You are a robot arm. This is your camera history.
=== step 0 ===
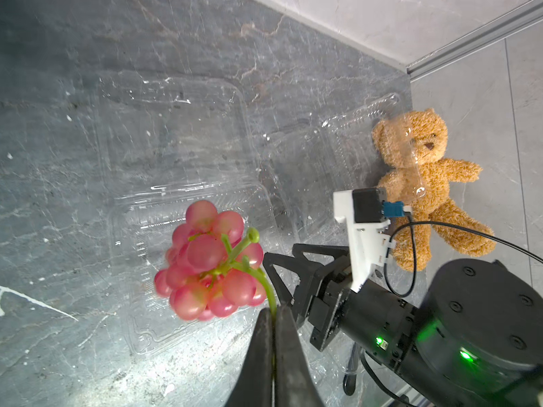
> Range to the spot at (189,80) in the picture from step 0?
Roughly 0.300 meters.
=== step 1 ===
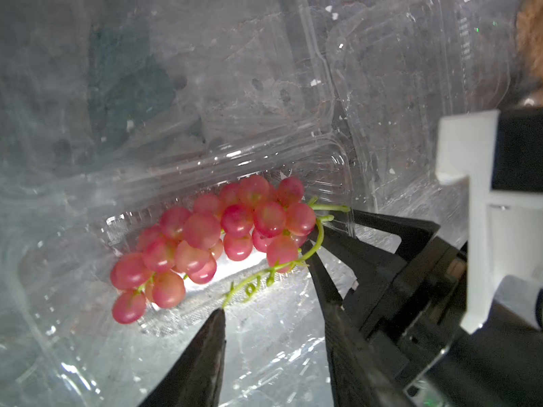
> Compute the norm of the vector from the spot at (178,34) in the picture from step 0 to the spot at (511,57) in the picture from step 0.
Roughly 0.678 meters.
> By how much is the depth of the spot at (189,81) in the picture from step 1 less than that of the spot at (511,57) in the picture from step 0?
0.329 meters.
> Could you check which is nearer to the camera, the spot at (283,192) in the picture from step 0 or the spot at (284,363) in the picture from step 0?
The spot at (284,363) in the picture from step 0.
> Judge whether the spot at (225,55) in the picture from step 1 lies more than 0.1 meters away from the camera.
Yes.
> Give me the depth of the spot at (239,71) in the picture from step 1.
Roughly 0.158 meters.
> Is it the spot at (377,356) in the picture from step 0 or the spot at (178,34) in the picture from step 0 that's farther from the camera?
The spot at (178,34) in the picture from step 0.
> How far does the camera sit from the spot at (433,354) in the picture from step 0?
Roughly 0.159 meters.
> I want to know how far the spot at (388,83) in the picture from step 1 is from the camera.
Roughly 0.210 meters.
